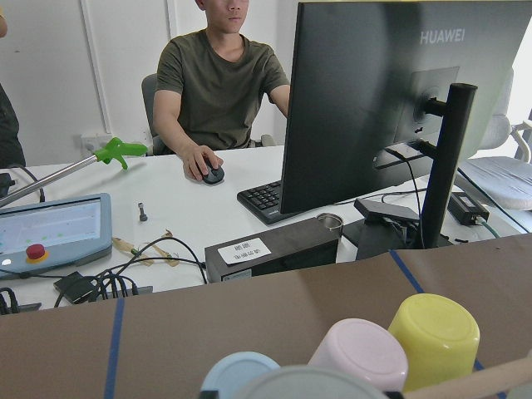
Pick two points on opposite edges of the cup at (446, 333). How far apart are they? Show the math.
Real size ≈ 5.7 cm
Edges: (402, 345), (477, 326)
Size in the image = √((477 - 402)² + (345 - 326)²) = 77 px
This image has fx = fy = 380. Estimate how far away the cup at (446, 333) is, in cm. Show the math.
Depth = focal length × real size / size in the image = 380 × 5.7 / 77 = 28.1 cm
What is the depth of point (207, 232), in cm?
81.6
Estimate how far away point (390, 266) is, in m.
0.57
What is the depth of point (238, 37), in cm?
140.8
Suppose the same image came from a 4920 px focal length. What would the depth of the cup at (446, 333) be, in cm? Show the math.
Depth = focal length × real size / size in the image = 4920 × 5.7 / 77 = 364.2 cm
